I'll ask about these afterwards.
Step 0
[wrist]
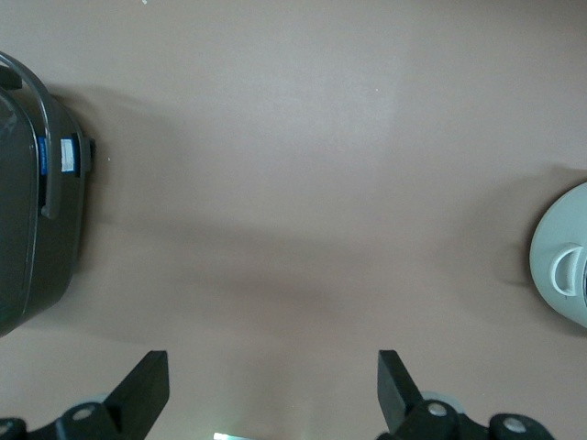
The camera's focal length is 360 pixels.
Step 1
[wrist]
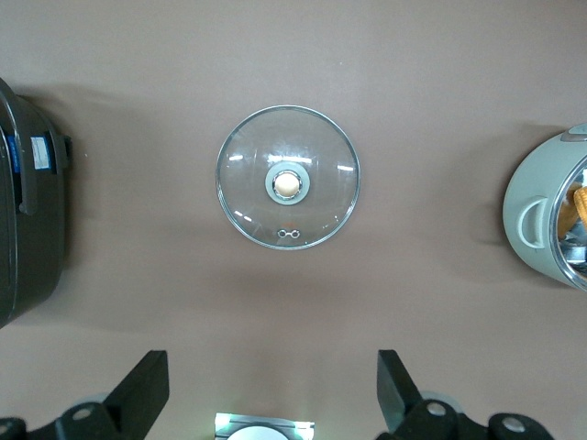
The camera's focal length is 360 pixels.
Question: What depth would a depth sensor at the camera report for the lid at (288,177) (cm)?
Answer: 53.7 centimetres or so.

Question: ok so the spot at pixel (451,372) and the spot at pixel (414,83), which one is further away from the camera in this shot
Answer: the spot at pixel (451,372)

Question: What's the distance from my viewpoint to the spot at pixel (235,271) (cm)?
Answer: About 62.8 centimetres.

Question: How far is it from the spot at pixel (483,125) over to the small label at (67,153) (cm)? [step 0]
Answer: Roughly 61.8 centimetres in a straight line.

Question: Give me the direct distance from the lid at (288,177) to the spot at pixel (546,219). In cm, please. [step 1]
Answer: Around 35.9 centimetres, point to point.

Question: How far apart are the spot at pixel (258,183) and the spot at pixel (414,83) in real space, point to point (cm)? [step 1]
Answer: Around 29.7 centimetres, point to point.

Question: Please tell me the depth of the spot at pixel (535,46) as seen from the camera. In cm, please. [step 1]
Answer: Close to 55.0 centimetres.

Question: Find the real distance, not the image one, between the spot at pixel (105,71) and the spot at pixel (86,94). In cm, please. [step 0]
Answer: Approximately 4.8 centimetres.

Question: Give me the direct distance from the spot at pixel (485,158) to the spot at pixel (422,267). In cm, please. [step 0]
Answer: They're about 20.5 centimetres apart.

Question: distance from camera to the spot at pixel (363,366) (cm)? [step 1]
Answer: Approximately 66.8 centimetres.

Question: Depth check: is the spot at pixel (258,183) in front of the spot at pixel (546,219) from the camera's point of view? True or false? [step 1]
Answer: false

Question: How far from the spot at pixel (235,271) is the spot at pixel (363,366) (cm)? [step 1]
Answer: About 30.1 centimetres apart.

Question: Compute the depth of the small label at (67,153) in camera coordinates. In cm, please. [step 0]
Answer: Roughly 47.7 centimetres.

